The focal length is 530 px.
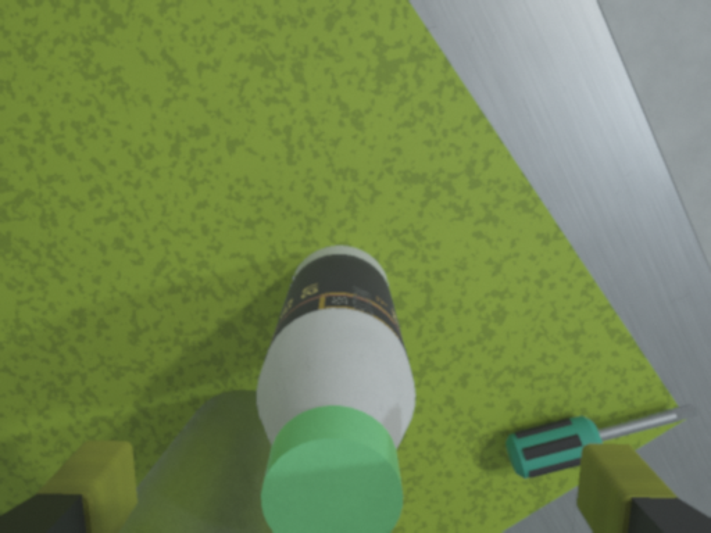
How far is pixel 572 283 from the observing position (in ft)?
0.811

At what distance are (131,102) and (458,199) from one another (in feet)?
0.477

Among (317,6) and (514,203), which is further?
(514,203)

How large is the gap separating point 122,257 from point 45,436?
0.339 ft

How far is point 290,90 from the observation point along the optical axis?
0.731 ft

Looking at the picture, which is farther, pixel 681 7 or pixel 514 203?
pixel 681 7

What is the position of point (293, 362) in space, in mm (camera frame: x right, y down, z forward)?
(-16, 25, 140)

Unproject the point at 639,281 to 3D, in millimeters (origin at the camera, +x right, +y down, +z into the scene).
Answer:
(132, 7, 248)

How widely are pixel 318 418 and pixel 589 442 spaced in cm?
18.0

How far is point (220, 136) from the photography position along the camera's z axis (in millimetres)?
227

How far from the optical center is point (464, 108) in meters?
0.226

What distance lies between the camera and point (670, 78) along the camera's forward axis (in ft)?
3.628

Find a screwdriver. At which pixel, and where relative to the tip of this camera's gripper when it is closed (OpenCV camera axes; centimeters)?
[570,437], offset (9.9, 3.9, 14.3)

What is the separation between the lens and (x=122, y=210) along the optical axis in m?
0.235

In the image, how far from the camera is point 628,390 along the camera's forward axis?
26.3 cm

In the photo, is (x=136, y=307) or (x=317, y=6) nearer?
(x=317, y=6)

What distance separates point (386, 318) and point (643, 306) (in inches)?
5.88

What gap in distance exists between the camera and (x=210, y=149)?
22.8 cm

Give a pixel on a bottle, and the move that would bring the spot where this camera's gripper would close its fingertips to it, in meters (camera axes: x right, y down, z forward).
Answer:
(335, 400), offset (-0.005, -0.009, 0.021)

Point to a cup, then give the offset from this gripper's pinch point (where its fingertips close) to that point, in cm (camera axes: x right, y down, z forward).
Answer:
(208, 474), offset (-5.1, 3.1, 8.0)
